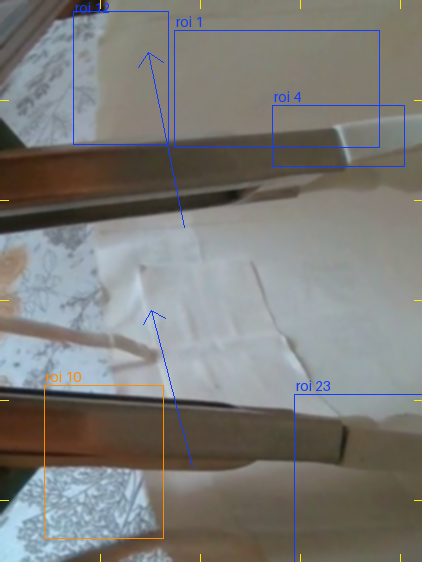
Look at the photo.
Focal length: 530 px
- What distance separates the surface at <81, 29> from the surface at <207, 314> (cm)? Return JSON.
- {"answer_cm": 41.3}
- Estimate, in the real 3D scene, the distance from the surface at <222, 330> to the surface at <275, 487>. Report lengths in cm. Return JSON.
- {"answer_cm": 8.0}
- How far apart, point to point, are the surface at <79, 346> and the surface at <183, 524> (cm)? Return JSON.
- {"answer_cm": 11.6}
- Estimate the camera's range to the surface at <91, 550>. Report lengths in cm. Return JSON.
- {"answer_cm": 19.9}
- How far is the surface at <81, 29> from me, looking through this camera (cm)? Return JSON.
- {"answer_cm": 53.3}
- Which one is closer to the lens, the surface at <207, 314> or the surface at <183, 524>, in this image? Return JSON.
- {"answer": "surface at <183, 524>"}
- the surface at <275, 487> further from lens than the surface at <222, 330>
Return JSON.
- {"answer": false}
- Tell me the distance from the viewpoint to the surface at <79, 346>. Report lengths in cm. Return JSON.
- {"answer_cm": 26.7}
